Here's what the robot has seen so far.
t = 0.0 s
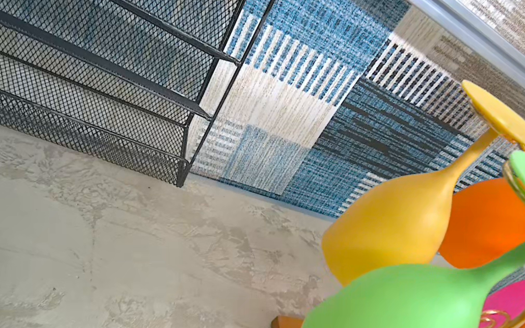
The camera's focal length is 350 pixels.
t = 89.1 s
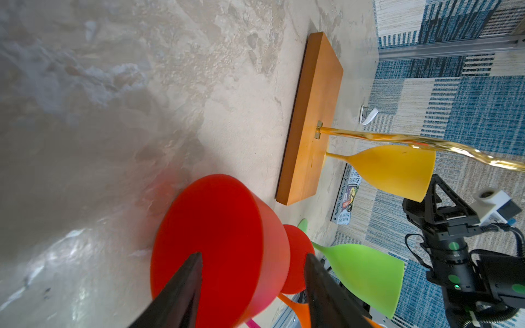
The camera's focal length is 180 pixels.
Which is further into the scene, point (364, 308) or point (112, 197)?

point (364, 308)

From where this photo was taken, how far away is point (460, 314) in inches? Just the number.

13

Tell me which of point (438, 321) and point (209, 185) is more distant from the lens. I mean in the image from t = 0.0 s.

point (209, 185)

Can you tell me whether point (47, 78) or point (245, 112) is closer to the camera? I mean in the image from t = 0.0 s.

point (47, 78)

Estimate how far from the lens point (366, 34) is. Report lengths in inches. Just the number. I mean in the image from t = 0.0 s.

21

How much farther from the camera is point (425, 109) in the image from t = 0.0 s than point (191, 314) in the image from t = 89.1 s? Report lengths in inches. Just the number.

22

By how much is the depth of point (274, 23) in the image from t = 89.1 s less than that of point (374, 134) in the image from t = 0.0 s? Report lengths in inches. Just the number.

18

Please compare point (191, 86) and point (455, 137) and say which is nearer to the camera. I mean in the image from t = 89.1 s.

point (191, 86)

